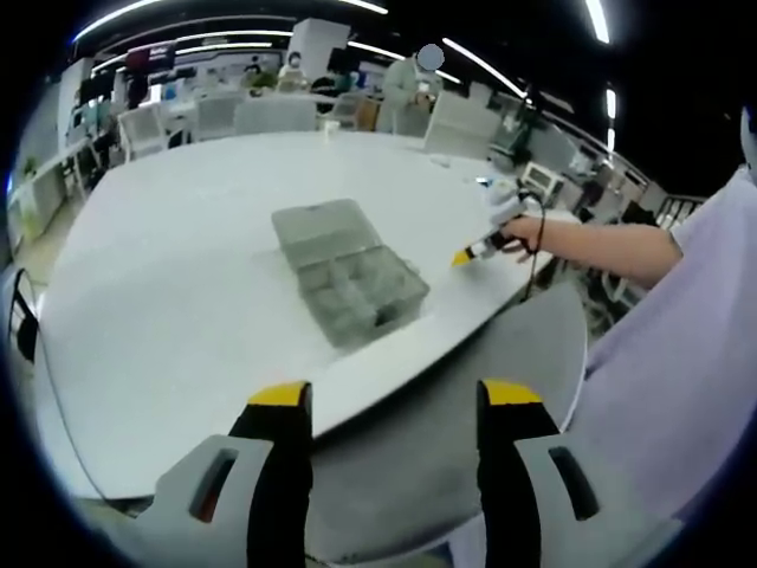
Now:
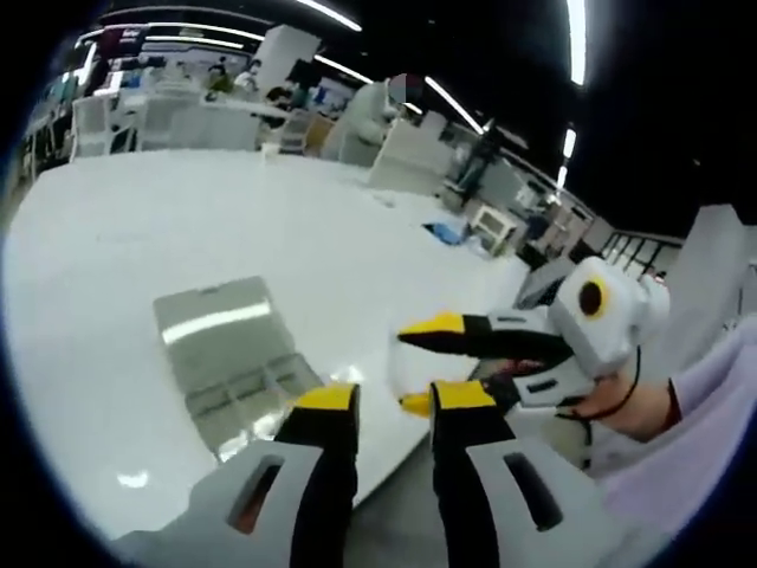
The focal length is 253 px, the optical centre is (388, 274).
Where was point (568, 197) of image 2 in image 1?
[620, 161]
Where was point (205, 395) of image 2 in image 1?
[313, 269]
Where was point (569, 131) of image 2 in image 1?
[608, 91]
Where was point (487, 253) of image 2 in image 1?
[538, 204]
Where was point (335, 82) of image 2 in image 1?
[373, 64]
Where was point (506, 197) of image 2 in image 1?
[561, 163]
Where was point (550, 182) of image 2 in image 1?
[601, 146]
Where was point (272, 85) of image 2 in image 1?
[317, 75]
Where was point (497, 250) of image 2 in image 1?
[548, 203]
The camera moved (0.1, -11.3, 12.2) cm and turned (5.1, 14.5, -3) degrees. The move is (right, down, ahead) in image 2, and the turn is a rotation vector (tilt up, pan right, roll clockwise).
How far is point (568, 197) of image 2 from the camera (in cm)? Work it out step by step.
Match in image 1: (620, 161)
Lens distortion: too large to triangulate
Estimated depth ≈ 447.8 cm
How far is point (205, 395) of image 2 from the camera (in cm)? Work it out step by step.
Match in image 1: (313, 269)
Lens distortion: too large to triangulate
Estimated depth ≈ 19.0 cm
